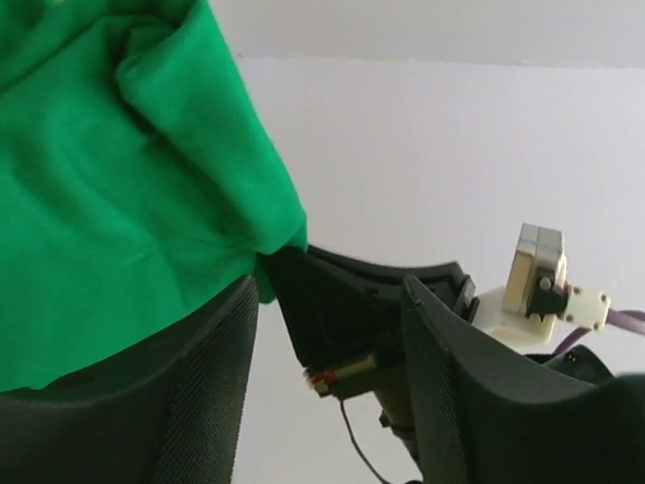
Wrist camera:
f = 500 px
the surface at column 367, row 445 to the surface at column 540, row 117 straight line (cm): 47.3
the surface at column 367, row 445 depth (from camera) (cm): 65.0
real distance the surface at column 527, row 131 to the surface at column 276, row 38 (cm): 32.6
